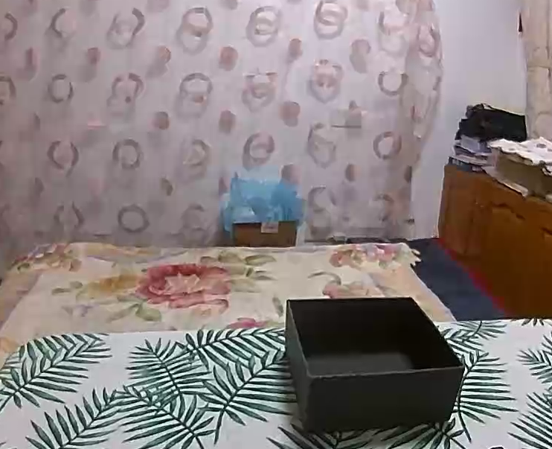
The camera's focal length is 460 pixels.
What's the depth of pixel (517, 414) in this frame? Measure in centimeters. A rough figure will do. 35 centimeters
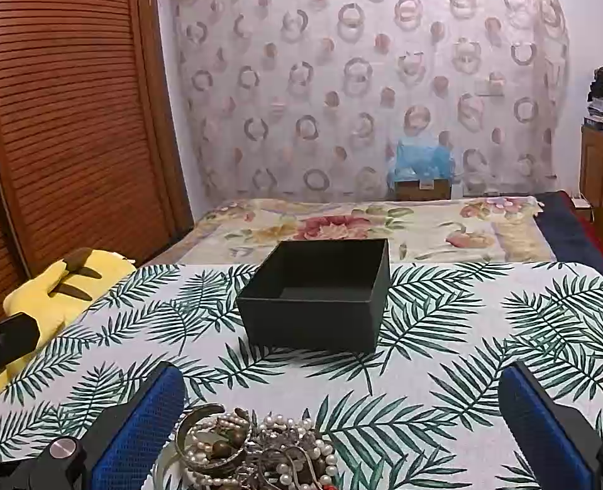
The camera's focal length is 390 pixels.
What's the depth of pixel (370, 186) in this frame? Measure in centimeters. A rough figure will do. 227 centimeters
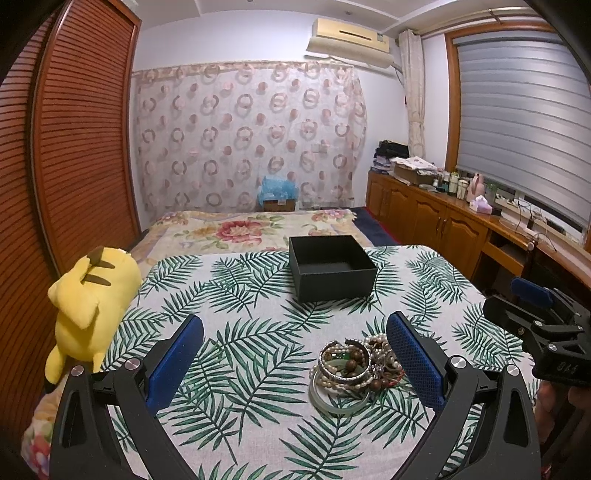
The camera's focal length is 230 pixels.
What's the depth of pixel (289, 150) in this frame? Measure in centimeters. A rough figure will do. 206 centimeters
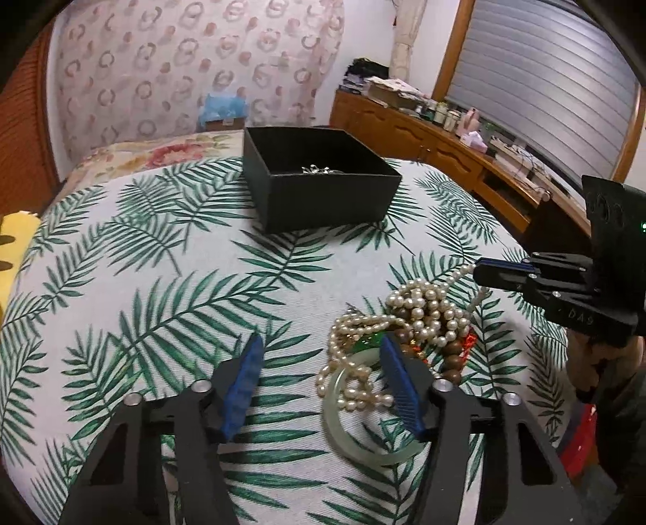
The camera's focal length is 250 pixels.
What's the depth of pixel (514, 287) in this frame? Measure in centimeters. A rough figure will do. 14 centimeters
